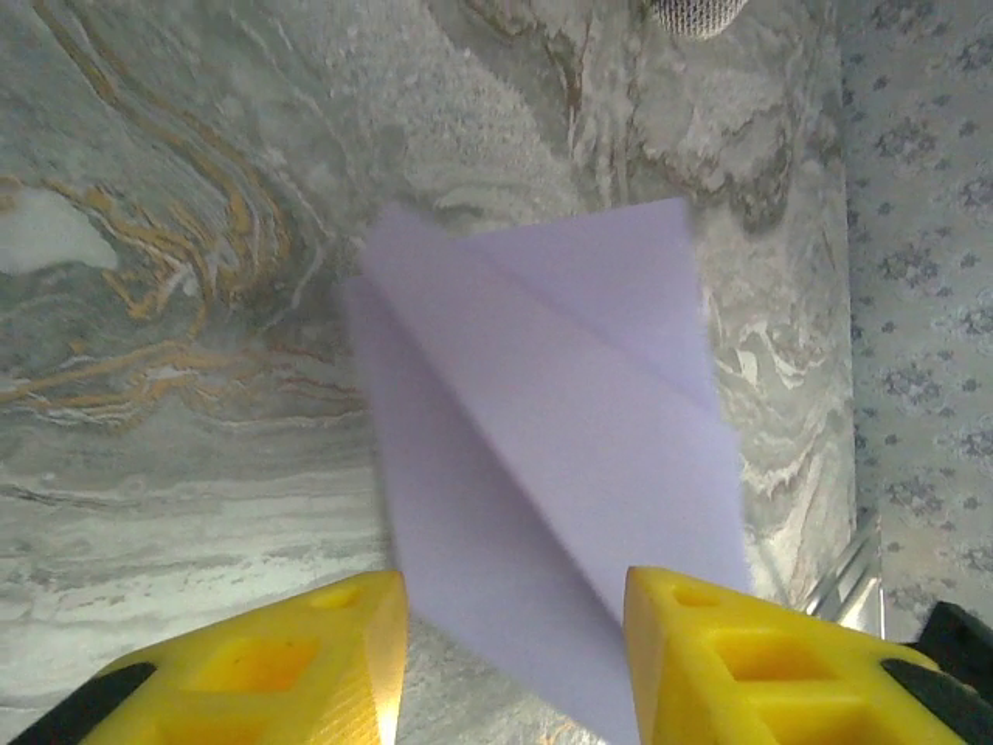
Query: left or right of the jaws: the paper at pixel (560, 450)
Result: right
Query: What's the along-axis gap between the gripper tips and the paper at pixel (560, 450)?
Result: 61 millimetres
